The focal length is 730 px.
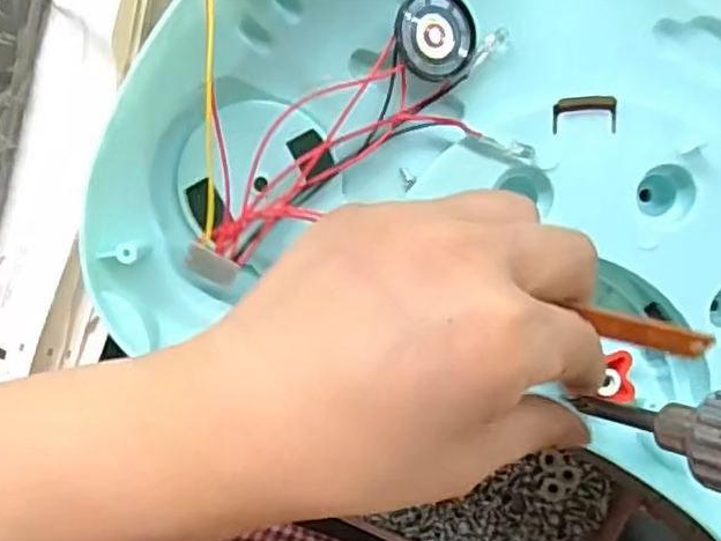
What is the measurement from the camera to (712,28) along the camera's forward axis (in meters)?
0.25

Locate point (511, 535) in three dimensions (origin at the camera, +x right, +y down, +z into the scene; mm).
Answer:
(64, 113, 306)

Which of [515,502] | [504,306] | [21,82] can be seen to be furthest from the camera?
[515,502]

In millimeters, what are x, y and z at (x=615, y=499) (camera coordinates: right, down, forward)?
(108, 97, 304)

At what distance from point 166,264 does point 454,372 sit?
0.12 metres

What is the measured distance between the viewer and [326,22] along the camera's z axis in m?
0.24

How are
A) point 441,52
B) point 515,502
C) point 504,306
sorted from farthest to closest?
point 515,502 → point 441,52 → point 504,306

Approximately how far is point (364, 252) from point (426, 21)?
100 millimetres

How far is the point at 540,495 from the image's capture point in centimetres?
30.6

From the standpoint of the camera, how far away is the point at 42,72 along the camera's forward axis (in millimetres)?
273

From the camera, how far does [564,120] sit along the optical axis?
24.9cm

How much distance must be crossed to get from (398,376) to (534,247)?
0.05 metres

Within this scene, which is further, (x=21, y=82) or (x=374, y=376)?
(x=21, y=82)

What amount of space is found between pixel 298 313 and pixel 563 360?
6.4cm

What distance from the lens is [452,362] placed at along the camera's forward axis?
0.526ft

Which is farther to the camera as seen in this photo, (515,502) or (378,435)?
(515,502)

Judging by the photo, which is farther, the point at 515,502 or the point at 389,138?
the point at 515,502

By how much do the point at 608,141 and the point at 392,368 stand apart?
13.3 cm

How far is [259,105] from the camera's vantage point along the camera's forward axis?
246 millimetres

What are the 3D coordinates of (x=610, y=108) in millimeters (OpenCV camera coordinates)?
(84, -54, 248)

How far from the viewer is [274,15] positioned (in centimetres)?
23.4

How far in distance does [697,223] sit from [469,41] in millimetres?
101

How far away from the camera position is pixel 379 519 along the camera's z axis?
29.5 centimetres
